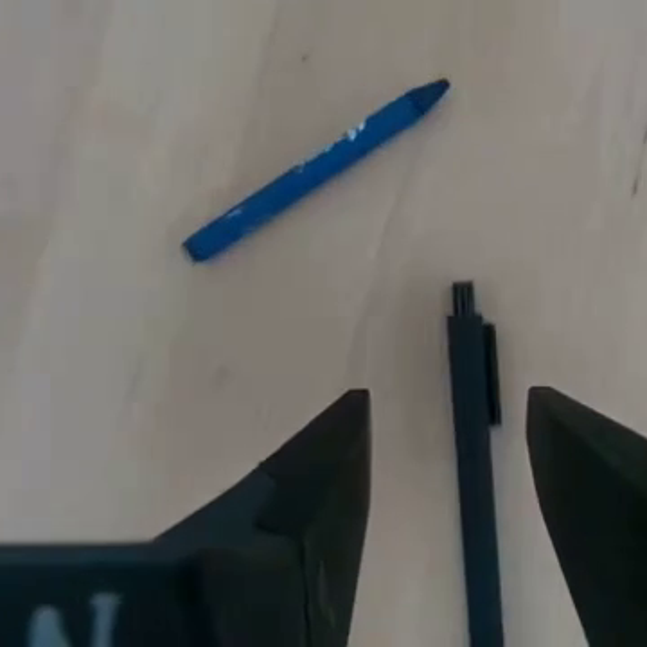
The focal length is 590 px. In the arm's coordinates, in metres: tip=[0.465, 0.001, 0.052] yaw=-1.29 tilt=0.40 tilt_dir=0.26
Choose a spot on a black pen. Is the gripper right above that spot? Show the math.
Black pen: at (471, 448)
Where the gripper would land: (427, 393)
Offset right in the picture ≈ 0.012 m
Offset up in the picture ≈ -0.015 m
Picture right, in the arm's axes = (cos(yaw), sin(yaw)) = (cos(-1.29), sin(-1.29)) = (0.277, -0.961)
Picture up, in the arm's axes = (-sin(yaw), cos(yaw)) = (0.961, 0.277)
Move = offset right × picture right + offset up × picture up = 0.012 × (0.277, -0.961) + (-0.015) × (0.961, 0.277) = (-0.011, -0.016) m
Target = tip + move = (0.465, 0.001) + (-0.011, -0.016) = (0.454, -0.015) m
Length of the move = √((-0.011)² + (-0.016)²) = 0.019 m
Lined up (within 0.02 m)? 0.019 < 0.02, so yes
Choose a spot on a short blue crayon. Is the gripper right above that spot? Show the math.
Short blue crayon: at (315, 169)
Where the gripper would land: (427, 393)
Offset right in the picture ≈ -0.033 m
Offset up in the picture ≈ 0.064 m
Picture right, in the arm's axes = (cos(yaw), sin(yaw)) = (cos(-1.29), sin(-1.29)) = (0.277, -0.961)
Picture up, in the arm's axes = (-sin(yaw), cos(yaw)) = (0.961, 0.277)
Move = offset right × picture right + offset up × picture up = -0.033 × (0.277, -0.961) + 0.064 × (0.961, 0.277) = (0.052, 0.049) m
Target = tip + move = (0.465, 0.001) + (0.052, 0.049) = (0.517, 0.050) m
Length of the move = √(0.052² + 0.049²) = 0.071 m
Lined up (within 0.02 m)? 0.071 ≥ 0.02, so no
